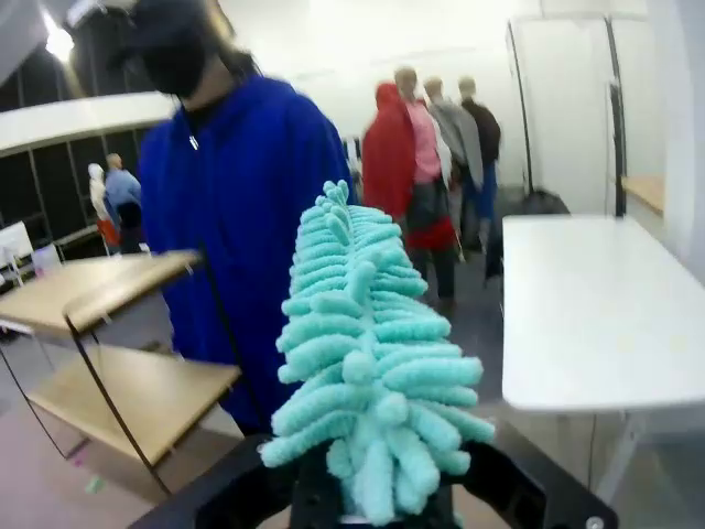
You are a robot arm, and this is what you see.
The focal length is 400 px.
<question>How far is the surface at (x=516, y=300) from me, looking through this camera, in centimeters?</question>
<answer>91 centimeters</answer>
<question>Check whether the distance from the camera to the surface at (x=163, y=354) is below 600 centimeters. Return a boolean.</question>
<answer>true</answer>
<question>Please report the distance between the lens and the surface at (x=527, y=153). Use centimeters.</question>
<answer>332 centimeters</answer>
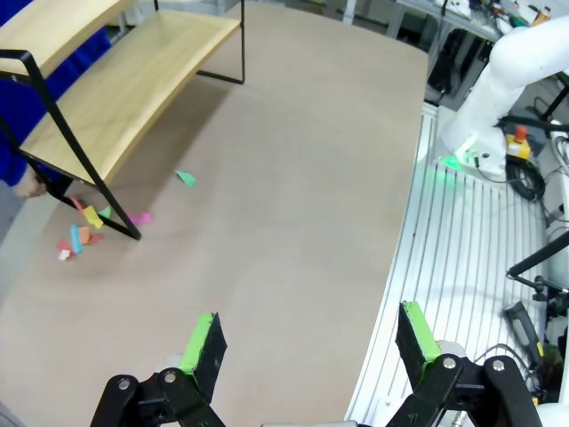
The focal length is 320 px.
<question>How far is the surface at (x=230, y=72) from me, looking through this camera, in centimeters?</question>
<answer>68 centimeters</answer>
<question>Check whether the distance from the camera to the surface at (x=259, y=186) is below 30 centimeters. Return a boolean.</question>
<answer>false</answer>
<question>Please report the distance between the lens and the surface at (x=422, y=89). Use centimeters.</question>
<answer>72 centimeters</answer>
